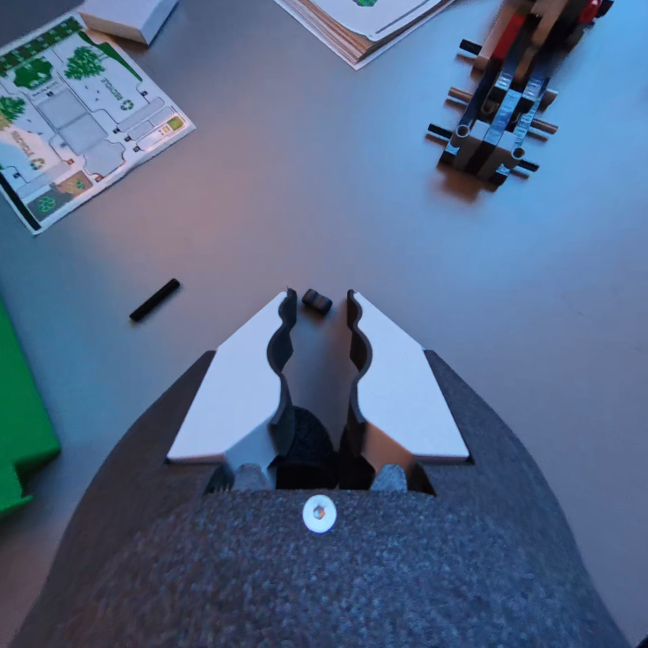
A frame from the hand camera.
The distance between the lens and the point at (453, 357) is 0.146 m.
The range from the camera to the point at (254, 357) is 0.092 m.
Of the point at (228, 14) and the point at (499, 211), the camera is closer to the point at (499, 211).
The distance between the lens and the point at (457, 346) is 0.147 m.
The point at (618, 568) has a depth from the camera of 0.125 m.
